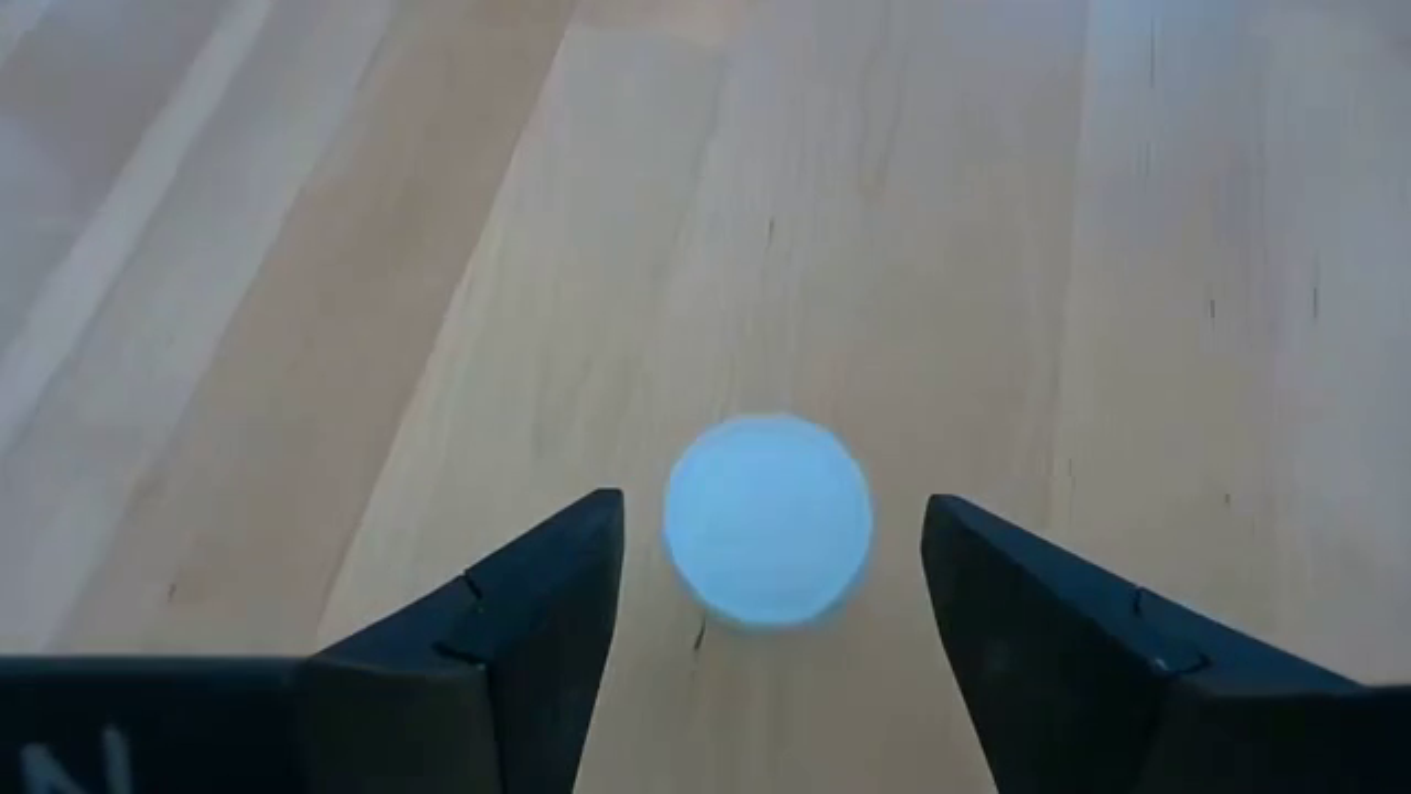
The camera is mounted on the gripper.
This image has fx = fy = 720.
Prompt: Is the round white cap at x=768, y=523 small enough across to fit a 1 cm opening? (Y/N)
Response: N.

